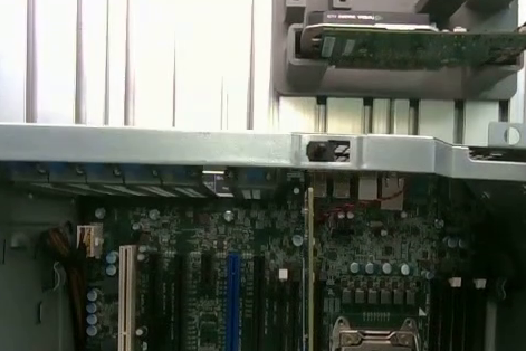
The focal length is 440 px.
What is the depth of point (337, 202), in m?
0.34
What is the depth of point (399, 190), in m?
0.33
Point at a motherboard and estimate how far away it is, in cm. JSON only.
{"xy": [213, 292], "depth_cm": 35.0}
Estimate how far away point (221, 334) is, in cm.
35.1
